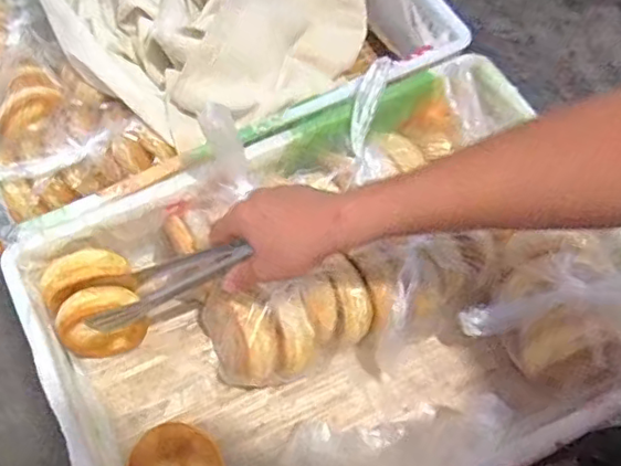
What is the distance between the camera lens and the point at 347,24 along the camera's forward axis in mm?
915

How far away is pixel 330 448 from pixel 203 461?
13.0 cm

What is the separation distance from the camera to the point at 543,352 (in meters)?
0.681

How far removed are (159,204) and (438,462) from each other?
1.245 feet

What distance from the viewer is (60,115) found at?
0.733 m

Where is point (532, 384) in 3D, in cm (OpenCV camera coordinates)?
(23.2, 16.6, 72.1)

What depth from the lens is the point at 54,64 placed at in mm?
782

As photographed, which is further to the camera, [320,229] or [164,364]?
[164,364]

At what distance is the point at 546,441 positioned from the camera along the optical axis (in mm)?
596

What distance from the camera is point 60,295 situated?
25.28 inches

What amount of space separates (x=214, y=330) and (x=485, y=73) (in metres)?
0.424

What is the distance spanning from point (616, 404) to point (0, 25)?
805 millimetres

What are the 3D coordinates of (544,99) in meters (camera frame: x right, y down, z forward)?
(0.658, -0.376, 2.034)

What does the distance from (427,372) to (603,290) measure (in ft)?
0.627

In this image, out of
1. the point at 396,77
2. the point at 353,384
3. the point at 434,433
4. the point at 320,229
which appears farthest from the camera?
the point at 396,77

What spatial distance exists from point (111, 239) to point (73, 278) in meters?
0.072

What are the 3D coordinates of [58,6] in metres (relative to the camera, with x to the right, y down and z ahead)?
(-0.306, -0.272, 0.755)

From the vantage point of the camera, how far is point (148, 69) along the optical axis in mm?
777

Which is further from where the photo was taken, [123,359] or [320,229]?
[123,359]

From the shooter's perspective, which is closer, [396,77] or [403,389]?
[403,389]

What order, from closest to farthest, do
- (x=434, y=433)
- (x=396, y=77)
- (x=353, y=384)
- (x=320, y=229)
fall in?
(x=320, y=229)
(x=434, y=433)
(x=353, y=384)
(x=396, y=77)

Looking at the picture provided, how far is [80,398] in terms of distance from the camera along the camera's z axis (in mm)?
647

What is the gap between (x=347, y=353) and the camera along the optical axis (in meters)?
0.721
